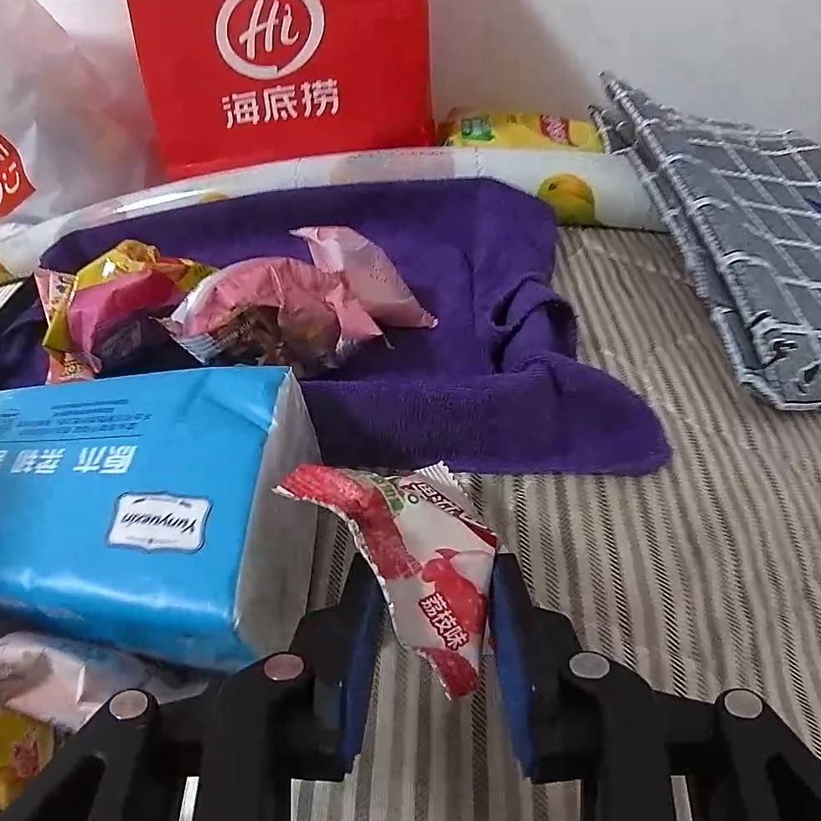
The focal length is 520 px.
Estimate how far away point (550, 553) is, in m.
0.170
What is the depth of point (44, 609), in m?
0.102
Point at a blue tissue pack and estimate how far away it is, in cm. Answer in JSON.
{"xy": [117, 512], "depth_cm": 11.3}
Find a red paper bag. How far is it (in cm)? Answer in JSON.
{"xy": [281, 8], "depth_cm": 25.7}
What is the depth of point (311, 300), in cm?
19.2
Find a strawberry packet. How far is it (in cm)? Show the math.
Location: (415, 530)
Edges: (380, 583), (472, 507)
Size in the image = sqrt((472 - 380)^2 + (583 - 507)^2) = 119 px
True size ≈ 2.8 cm
Depth = focal length * true size / size in the image = 520 * 2.8 / 119 = 12.2 cm
